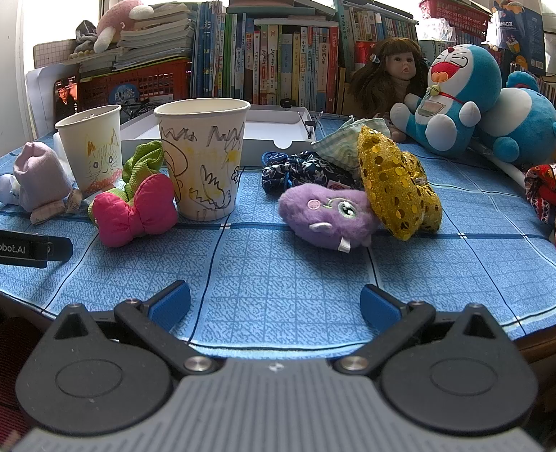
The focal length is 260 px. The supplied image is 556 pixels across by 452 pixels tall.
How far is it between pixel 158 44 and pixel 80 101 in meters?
0.279

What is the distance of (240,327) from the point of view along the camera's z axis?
5.33 inches

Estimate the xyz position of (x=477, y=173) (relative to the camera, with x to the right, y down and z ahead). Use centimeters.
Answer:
(33.9, -8.8, 35.7)

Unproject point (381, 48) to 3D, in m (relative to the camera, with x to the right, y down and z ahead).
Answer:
(0.224, -0.383, 0.456)

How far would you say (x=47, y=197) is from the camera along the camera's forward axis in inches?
8.01

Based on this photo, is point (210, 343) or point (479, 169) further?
point (479, 169)

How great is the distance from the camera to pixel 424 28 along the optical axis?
480 mm

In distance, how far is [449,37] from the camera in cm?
42.3

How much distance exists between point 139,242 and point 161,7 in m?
0.660

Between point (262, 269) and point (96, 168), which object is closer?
point (262, 269)

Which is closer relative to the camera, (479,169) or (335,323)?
(335,323)

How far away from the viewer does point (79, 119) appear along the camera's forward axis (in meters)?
0.226

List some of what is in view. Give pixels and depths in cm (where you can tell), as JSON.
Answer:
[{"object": "white tray", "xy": [277, 137]}, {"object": "purple plush", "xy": [327, 219], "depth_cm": 17.2}, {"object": "scribbled cup", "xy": [205, 158], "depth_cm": 18.4}, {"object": "dark floral scrunchie", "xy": [298, 173], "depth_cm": 24.7}, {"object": "patterned cloth", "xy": [548, 201]}, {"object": "doll", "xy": [388, 83], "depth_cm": 48.1}]

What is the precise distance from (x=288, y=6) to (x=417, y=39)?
35.8 cm

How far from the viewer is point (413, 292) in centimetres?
16.2

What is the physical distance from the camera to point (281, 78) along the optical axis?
2.009ft

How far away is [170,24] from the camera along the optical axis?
47.1 cm

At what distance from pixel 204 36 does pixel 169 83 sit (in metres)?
0.147
